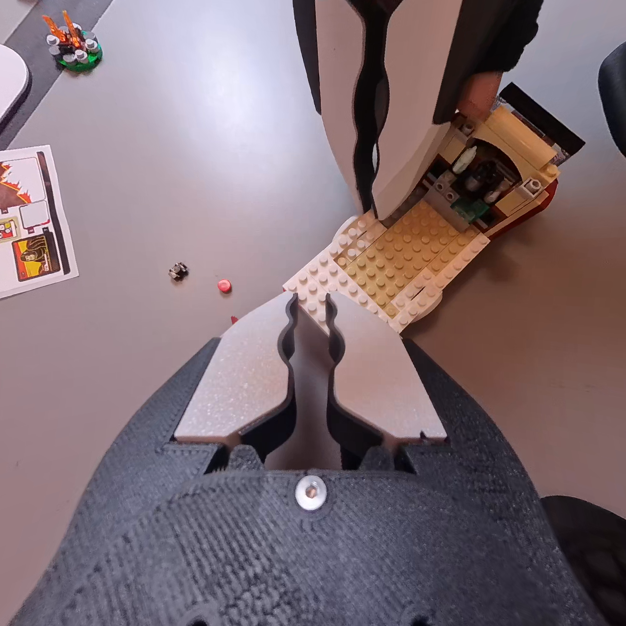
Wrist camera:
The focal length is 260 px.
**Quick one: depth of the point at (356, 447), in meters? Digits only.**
0.072

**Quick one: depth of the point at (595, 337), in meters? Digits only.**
0.176

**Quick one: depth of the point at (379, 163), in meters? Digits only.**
0.129

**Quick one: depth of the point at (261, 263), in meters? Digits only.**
0.173

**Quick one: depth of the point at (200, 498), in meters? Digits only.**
0.049

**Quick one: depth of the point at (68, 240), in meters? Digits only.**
0.167

